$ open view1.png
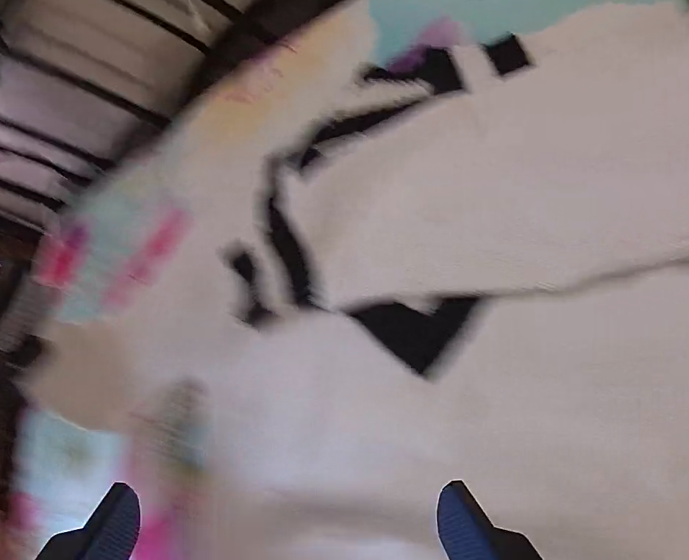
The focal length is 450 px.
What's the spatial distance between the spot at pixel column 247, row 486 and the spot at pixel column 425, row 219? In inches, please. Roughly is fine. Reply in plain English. The real-world distance between the spot at pixel column 247, row 486 and the spot at pixel column 425, row 219 is approximately 8in.
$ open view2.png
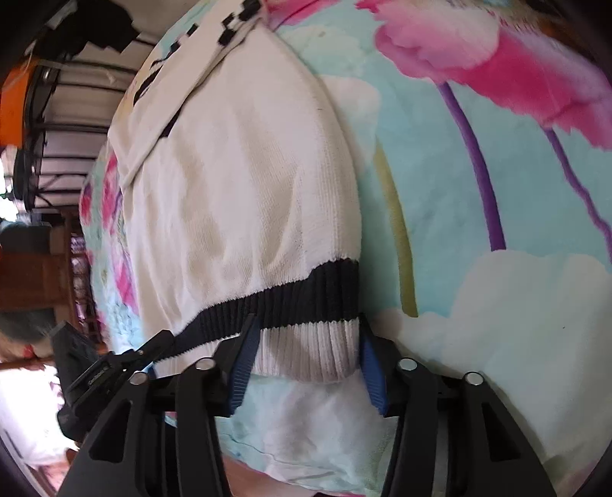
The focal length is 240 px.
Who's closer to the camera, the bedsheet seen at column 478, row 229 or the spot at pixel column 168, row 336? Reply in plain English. Comparing how far the bedsheet seen at column 478, row 229 and the spot at pixel column 168, row 336 are from the camera, the nearer is the bedsheet seen at column 478, row 229.
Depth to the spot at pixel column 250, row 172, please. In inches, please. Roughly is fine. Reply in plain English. The photo places the spot at pixel column 250, row 172 at a depth of 6in.
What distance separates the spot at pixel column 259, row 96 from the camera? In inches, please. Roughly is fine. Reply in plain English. From where the picture was taken, the spot at pixel column 259, row 96 is about 6in away.
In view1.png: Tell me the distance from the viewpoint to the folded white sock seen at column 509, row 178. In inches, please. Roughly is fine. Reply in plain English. Relative to the camera, the folded white sock seen at column 509, row 178 sits at a depth of 9in.
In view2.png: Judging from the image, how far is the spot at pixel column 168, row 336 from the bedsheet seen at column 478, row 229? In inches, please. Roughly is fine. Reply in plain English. Straight-line distance, the spot at pixel column 168, row 336 to the bedsheet seen at column 478, row 229: 10in.
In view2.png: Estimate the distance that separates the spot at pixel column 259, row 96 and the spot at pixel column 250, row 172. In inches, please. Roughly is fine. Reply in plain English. The straight-line distance between the spot at pixel column 259, row 96 and the spot at pixel column 250, row 172 is 3in.
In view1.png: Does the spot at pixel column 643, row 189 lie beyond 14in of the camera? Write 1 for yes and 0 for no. 0
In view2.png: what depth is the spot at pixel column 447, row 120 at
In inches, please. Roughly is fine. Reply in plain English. In camera coordinates, the spot at pixel column 447, row 120 has a depth of 3in.
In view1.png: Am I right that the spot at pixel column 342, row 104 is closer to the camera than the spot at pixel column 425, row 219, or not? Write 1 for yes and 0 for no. 0
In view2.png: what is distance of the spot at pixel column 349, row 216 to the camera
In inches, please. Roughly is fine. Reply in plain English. Looking through the camera, the spot at pixel column 349, row 216 is about 4in away.
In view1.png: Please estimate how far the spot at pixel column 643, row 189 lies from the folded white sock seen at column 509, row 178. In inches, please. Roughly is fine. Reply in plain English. The segment joining the spot at pixel column 643, row 189 and the folded white sock seen at column 509, row 178 has a length of 3in.
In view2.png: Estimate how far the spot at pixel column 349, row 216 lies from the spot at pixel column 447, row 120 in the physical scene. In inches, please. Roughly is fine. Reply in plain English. The distance of the spot at pixel column 447, row 120 from the spot at pixel column 349, row 216 is about 3in.
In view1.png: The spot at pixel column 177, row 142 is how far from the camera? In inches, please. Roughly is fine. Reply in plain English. The distance between the lens and the spot at pixel column 177, row 142 is 19in.
